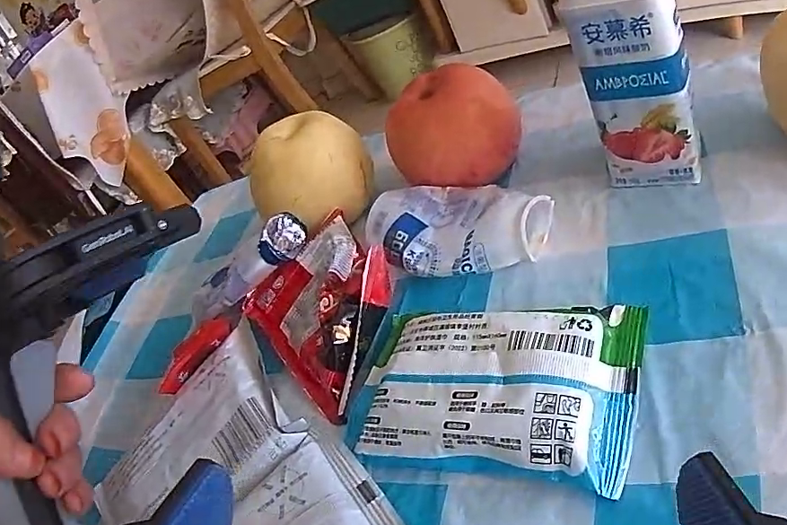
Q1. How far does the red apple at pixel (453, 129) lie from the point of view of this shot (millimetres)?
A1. Its depth is about 282 millimetres.

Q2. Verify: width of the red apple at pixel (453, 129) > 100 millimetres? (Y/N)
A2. N.

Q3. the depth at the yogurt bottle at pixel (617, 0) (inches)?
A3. 7.6 inches or so.

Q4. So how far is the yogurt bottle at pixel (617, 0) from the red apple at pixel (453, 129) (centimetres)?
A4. Close to 11.6 centimetres.

